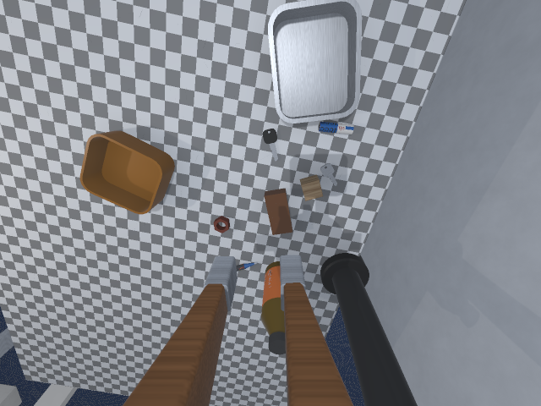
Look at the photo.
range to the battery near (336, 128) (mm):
351
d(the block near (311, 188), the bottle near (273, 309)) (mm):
196
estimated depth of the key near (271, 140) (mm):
372
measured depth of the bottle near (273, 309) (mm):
362
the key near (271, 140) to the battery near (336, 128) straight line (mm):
98
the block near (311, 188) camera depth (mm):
371
